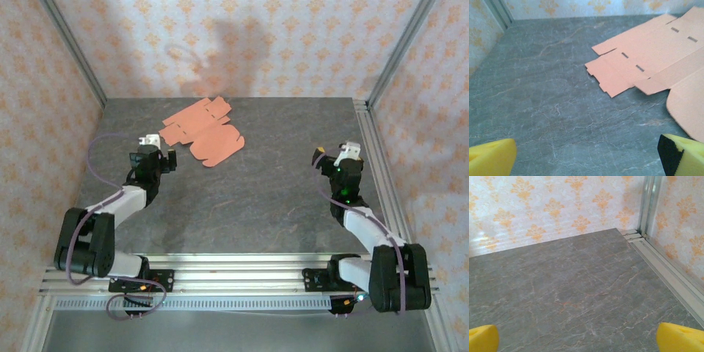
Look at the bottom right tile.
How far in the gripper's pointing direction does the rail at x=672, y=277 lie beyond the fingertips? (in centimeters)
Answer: 24.2 cm
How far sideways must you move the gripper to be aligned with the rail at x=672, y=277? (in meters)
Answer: right 0.215 m
